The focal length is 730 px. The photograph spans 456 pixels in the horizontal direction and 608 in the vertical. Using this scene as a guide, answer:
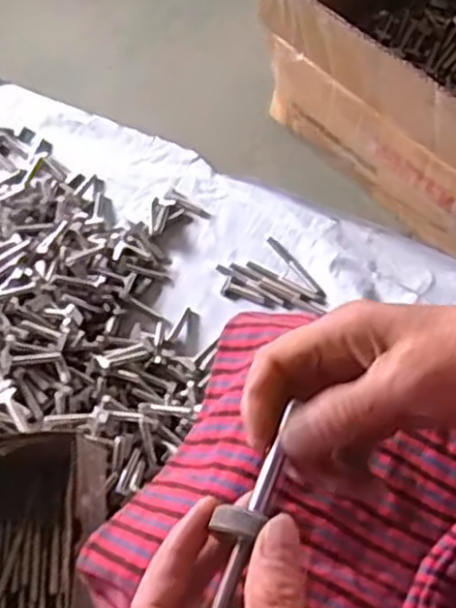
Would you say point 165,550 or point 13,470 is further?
point 13,470

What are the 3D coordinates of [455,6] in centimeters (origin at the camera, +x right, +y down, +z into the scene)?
(28.9, -38.0, 86.5)

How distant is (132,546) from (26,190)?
649mm

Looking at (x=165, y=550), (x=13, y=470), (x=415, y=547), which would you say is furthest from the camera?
(x=13, y=470)

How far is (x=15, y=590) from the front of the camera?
2.225 ft

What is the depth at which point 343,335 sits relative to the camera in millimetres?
322

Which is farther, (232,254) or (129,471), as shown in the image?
(232,254)

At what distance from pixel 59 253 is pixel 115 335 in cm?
11.5

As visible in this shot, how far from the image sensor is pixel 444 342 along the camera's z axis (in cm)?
30.5

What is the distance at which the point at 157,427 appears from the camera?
2.550 ft

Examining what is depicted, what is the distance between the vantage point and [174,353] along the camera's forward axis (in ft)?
2.804

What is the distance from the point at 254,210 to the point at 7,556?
0.451 metres

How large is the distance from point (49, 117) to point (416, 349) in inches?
33.63

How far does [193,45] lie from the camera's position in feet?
3.488

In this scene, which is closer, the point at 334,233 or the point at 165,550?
the point at 165,550

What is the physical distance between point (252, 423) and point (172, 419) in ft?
1.529

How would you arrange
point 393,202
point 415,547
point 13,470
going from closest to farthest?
point 415,547, point 13,470, point 393,202

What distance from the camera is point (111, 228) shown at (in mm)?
936

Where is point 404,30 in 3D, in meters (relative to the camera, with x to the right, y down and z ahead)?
(0.215, -0.336, 0.844)

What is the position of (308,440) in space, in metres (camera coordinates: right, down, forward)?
(0.035, 0.055, 0.315)

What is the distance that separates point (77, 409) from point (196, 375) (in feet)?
0.417

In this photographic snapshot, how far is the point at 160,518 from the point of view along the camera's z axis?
1.399ft

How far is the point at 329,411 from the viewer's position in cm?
31.4
